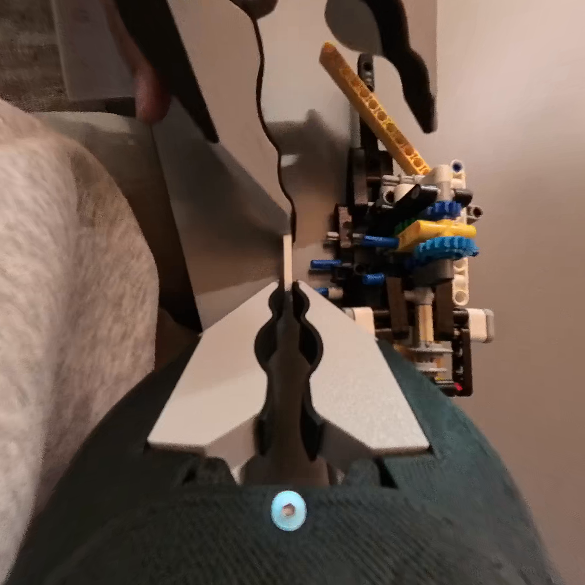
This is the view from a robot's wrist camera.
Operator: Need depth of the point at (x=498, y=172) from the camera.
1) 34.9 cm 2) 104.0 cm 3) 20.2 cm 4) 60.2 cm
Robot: 3)
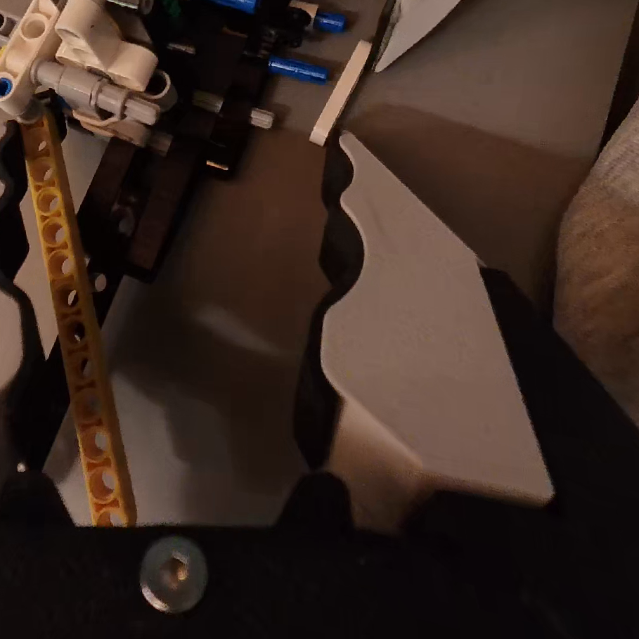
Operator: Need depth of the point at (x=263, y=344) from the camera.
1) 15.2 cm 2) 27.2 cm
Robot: 1)
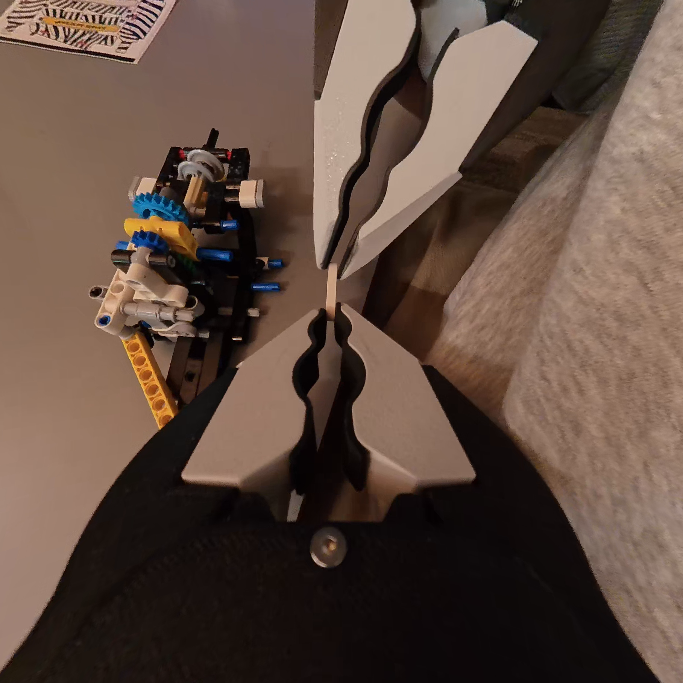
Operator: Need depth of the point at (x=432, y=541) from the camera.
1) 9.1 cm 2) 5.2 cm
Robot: 2)
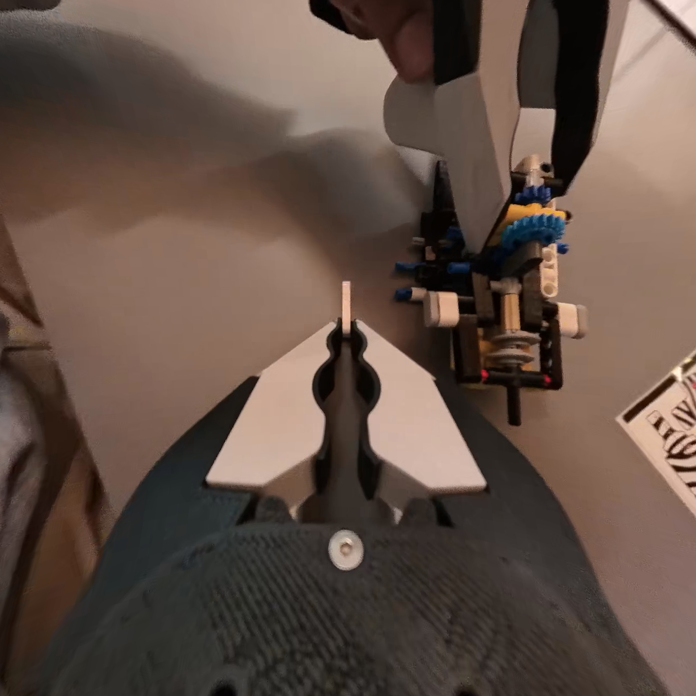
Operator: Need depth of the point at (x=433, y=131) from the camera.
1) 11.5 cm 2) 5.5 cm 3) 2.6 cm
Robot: 1)
